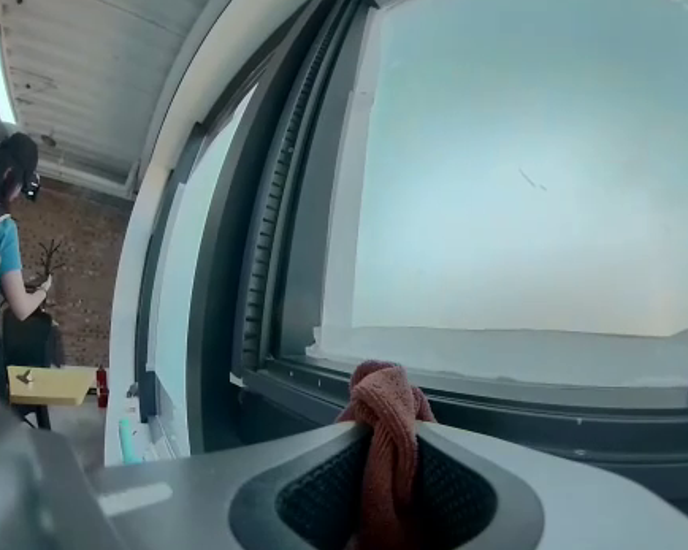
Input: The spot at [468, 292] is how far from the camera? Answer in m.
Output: Roughly 0.171 m.
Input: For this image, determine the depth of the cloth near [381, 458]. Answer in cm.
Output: It's roughly 7.5 cm from the lens.
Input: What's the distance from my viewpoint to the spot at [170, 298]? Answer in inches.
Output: The depth is 43.3 in.
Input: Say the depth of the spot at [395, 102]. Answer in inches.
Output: It's 11.2 in away.
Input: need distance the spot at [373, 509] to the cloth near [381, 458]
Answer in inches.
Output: Close to 1.0 in.
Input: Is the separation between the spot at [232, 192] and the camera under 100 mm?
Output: No.
